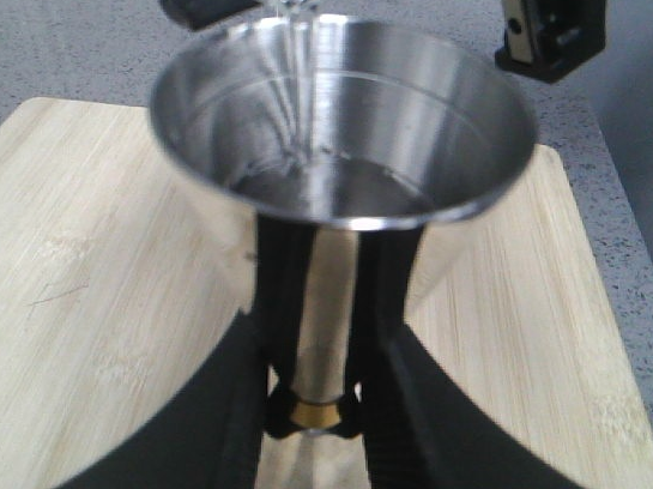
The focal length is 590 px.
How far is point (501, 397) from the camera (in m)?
0.192
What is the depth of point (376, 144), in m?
0.094
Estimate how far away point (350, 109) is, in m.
0.093
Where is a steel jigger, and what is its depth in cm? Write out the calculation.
Pixel: (339, 183)
Edges: (320, 17), (320, 433)
Span in pixels = 433 − 17 = 416 px
Actual span ≈ 7.2 cm
Depth = focal length × actual span / span in pixels = 590 × 7.2 / 416 = 10.2 cm
